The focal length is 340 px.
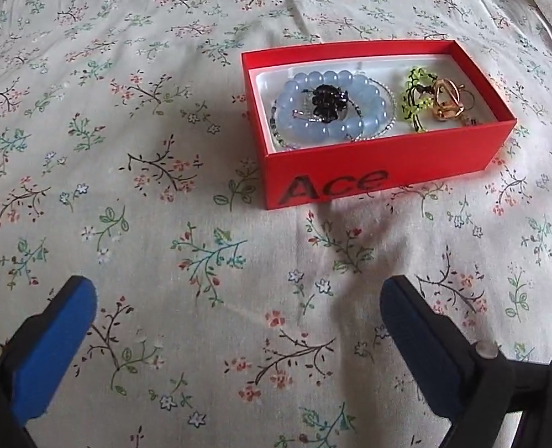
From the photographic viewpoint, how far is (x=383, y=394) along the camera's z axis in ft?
0.542

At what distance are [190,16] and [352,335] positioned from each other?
1.218 feet

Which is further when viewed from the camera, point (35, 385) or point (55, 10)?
point (55, 10)

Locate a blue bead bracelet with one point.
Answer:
[308, 79]

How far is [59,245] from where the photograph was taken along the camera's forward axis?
19.4cm

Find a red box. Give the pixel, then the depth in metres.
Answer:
(389, 163), 0.195 metres

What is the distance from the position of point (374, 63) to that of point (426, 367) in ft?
0.696

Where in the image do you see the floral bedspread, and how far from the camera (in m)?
(194, 1), 0.350 m

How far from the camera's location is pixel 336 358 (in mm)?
180

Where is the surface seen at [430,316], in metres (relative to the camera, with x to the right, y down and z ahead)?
(0.045, 0.028, 0.090)

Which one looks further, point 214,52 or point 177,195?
point 214,52

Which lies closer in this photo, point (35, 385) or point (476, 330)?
point (35, 385)

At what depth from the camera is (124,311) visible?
0.605 ft

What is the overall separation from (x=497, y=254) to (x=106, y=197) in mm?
274

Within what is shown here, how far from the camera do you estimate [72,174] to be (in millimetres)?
212

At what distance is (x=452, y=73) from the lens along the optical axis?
222mm

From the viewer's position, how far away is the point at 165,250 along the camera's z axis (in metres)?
0.203

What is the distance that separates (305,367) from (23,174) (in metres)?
0.251

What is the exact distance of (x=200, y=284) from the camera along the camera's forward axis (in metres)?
0.195

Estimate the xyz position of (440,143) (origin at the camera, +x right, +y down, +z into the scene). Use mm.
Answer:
(101, -46, 186)
